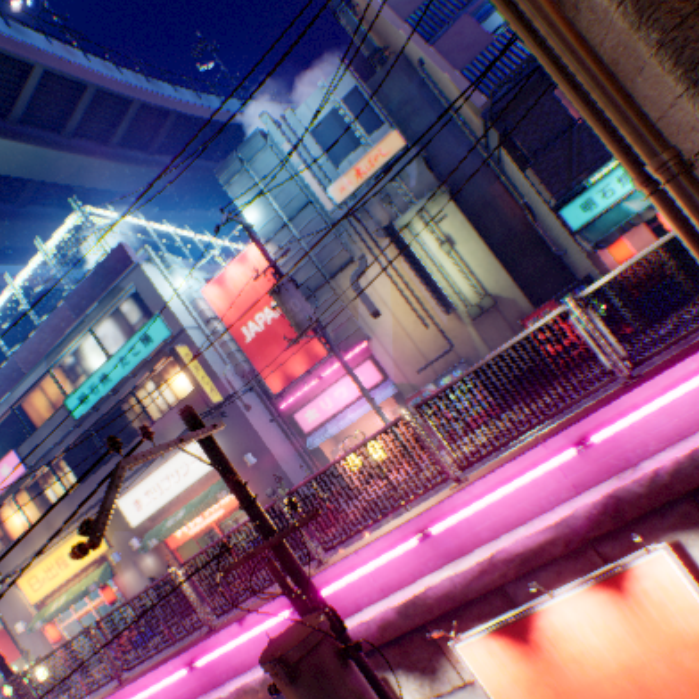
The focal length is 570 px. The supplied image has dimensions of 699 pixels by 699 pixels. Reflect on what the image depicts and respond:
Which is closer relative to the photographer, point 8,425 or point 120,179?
point 8,425

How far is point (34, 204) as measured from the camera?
3438cm

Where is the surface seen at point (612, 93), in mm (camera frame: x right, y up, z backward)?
(2024, 1976, -5099)

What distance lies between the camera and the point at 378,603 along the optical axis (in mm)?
7954

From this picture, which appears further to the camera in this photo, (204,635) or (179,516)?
(179,516)

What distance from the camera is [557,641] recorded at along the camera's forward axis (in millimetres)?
6671

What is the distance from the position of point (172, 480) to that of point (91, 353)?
6.17 metres

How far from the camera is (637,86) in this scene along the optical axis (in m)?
5.39

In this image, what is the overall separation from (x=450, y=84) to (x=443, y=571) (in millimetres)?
14951

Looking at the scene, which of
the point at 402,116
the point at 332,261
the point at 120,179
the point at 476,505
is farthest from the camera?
the point at 120,179

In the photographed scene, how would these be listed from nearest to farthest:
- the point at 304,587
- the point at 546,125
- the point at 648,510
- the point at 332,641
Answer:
the point at 332,641 → the point at 304,587 → the point at 648,510 → the point at 546,125

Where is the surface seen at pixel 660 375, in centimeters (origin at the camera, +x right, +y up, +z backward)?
(359, -36, -725)

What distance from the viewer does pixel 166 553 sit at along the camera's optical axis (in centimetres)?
2143

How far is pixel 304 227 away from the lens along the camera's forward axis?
2052 cm

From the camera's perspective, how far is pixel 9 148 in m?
27.4

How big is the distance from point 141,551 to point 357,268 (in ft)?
43.9

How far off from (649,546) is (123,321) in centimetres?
1968

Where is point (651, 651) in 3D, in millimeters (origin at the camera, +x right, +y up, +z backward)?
(3298, -3374, -6450)

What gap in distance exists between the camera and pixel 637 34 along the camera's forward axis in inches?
193

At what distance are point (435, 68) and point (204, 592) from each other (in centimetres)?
1616

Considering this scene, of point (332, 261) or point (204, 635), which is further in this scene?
point (332, 261)

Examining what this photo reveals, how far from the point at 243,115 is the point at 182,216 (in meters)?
9.15

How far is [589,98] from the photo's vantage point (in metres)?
5.63
